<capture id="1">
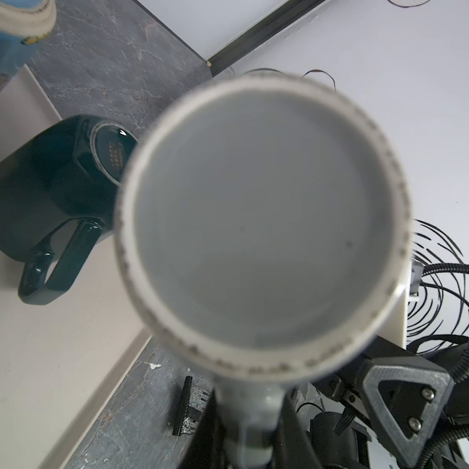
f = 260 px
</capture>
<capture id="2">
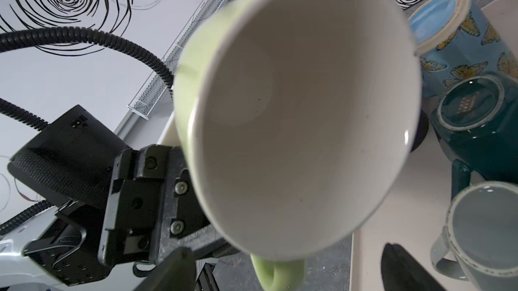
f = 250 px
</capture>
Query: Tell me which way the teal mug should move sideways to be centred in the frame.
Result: left
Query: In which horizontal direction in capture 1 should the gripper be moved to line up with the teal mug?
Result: left
